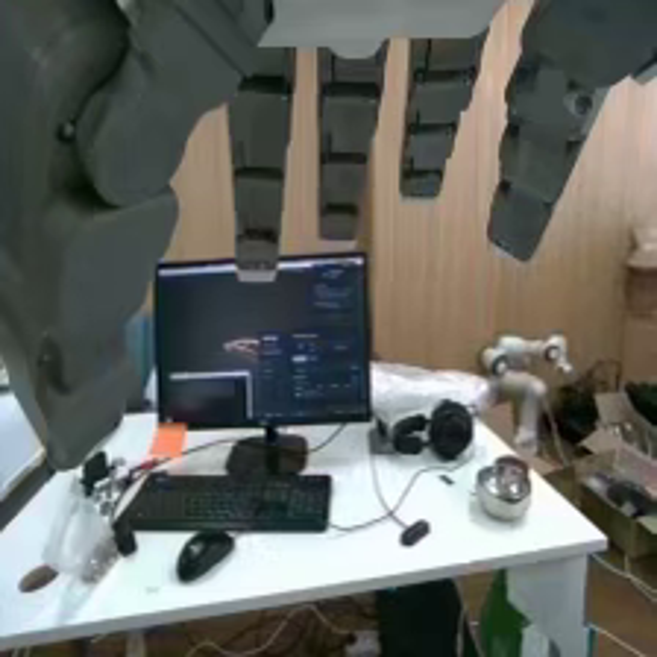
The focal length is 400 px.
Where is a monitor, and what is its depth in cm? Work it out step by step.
Position in the image: (288, 350)
Edge pixels: (159, 370), (367, 358)
Size in the image = √((367 - 159)² + (370 - 358)²) = 208 px
Physical size ≈ 52.5 cm
Distance from the camera = focal length · physical size / size in the image = 400 · 52.5 / 208 = 101.0 cm
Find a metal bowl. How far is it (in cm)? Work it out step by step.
Position in the image: (505, 488)
Edge pixels: (479, 489), (529, 489)
Size in the image = 529 - 479 = 50 px
Physical size ≈ 10.5 cm
Distance from the camera = focal length · physical size / size in the image = 400 · 10.5 / 50 = 84.0 cm
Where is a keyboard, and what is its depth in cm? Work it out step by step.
Position in the image: (168, 503)
Edge pixels: (133, 501), (327, 504)
Size in the image = √((327 - 133)² + (504 - 501)²) = 194 px
Physical size ≈ 43.2 cm
Distance from the camera = focal length · physical size / size in the image = 400 · 43.2 / 194 = 89.1 cm
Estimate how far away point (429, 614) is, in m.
0.968
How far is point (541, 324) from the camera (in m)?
2.881
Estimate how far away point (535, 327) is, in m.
2.872
